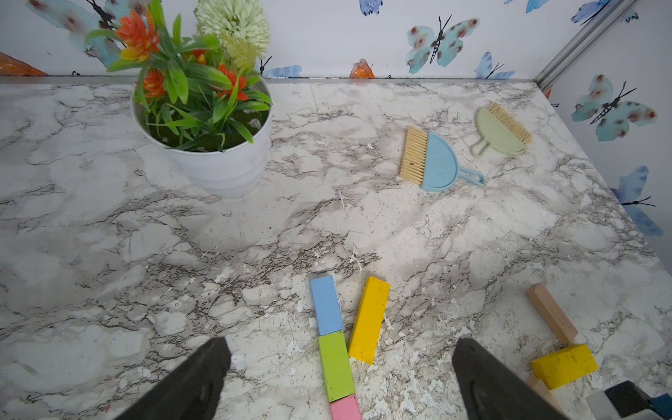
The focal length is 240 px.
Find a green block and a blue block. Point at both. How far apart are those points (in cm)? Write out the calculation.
Green block: at (337, 371), depth ≈ 25.5 cm
Blue block: at (327, 309), depth ≈ 27.8 cm
Offset in the image plane ≈ 5.5 cm
Depth offset = 27.8 - 25.5 = 2.3 cm
Distance = √(offset in the image plane² + depth offset²) = √(5.5² + 2.3²) = 6.0 cm
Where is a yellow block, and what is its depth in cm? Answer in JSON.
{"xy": [570, 363], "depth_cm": 31.3}
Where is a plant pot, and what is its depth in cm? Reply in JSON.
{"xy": [227, 172], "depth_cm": 24.8}
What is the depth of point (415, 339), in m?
0.299
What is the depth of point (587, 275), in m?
0.393
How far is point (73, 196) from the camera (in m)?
0.284
